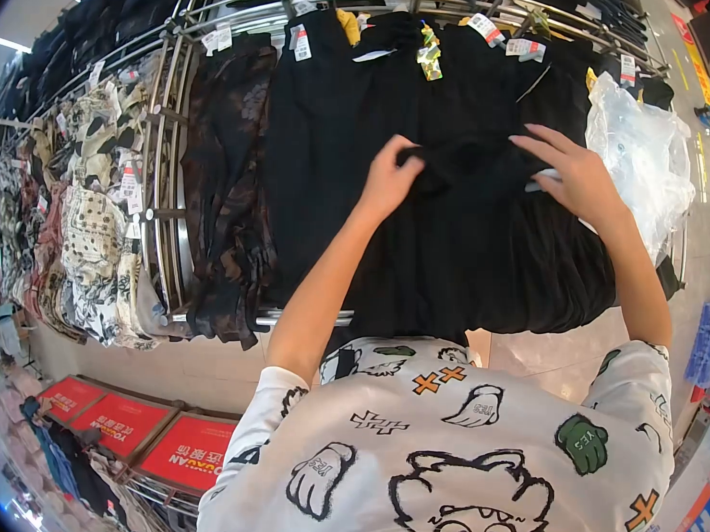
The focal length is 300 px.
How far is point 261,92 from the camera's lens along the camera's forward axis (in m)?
0.572

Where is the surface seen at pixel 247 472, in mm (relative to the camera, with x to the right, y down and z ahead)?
(-100, 184, 203)

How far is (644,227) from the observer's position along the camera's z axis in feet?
1.553

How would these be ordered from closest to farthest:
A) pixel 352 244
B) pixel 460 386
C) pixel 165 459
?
pixel 460 386, pixel 352 244, pixel 165 459

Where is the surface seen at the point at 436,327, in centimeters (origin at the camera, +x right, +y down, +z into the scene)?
(15.5, 11.8, 54.0)

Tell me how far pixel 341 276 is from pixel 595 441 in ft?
1.170

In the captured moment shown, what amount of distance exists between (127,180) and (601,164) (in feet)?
2.852

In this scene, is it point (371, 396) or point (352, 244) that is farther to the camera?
point (352, 244)

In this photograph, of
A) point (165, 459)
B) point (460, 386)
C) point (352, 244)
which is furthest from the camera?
point (165, 459)

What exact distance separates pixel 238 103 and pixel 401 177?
46.4 cm

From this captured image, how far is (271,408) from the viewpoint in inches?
11.03

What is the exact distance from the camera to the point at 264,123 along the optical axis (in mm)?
597

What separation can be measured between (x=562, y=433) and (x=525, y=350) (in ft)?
4.929

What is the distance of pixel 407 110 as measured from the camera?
532 millimetres

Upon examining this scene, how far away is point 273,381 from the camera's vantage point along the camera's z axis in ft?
1.012

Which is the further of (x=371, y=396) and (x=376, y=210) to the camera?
(x=376, y=210)

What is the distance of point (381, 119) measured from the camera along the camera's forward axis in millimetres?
537

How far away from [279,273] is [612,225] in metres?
0.591

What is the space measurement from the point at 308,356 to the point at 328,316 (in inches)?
2.32

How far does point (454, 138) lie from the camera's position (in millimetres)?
537

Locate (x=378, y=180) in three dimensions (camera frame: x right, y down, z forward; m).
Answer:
(0.032, -0.120, 0.399)

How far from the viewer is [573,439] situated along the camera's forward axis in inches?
7.22

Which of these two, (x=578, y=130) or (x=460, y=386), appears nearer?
(x=460, y=386)
